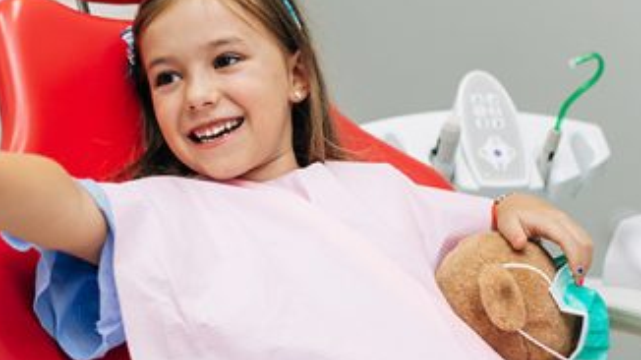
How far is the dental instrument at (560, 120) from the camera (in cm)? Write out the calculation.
Edge pixels: (599, 52), (539, 175)
Physical size ≈ 19.8 cm
Size in the image = √((599 − 539)² + (175 − 52)²) = 137 px
Focal length ≈ 920 px
Distance = focal length × physical size ÷ size in the image = 920 × 19.8 ÷ 137 = 133.0 cm
